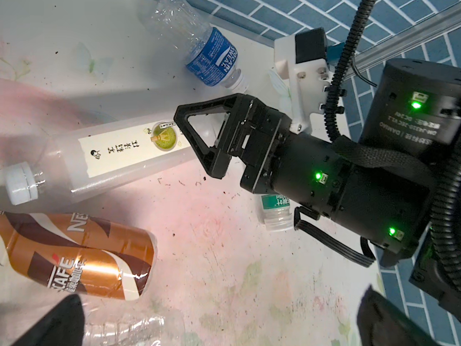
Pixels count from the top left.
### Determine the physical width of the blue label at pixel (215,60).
45 mm

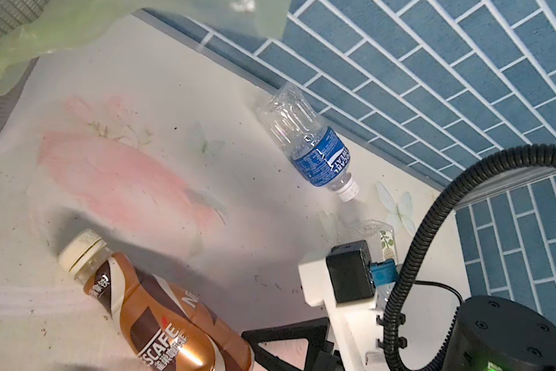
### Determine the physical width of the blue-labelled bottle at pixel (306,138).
67 mm

